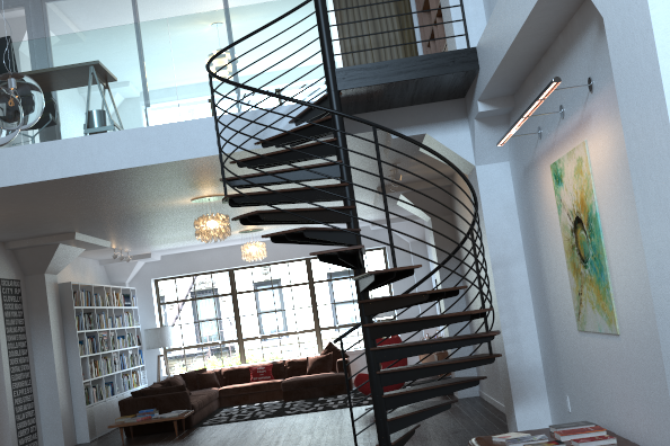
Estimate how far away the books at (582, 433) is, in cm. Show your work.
Endpoints: (553, 436), (606, 431)
Real span ≈ 33.3 cm
Span in the image = √((606 - 553)² + (436 - 431)²) = 53 px
Focal length ≈ 1000 px
Distance = focal length × real span / span in the image = 1000 × 33.3 / 53 = 628.3 cm
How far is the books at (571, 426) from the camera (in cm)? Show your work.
Endpoints: (548, 428), (596, 424)
Real span ≈ 31.2 cm
Span in the image = √((596 - 548)² + (428 - 424)²) = 48 px
Distance = focal length × real span / span in the image = 1000 × 31.2 / 48 = 650.0 cm
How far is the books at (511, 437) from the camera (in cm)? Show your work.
Endpoints: (491, 439), (531, 433)
Real span ≈ 26.1 cm
Span in the image = √((531 - 491)² + (439 - 433)²) = 40 px
Distance = focal length × real span / span in the image = 1000 × 26.1 / 40 = 652.5 cm
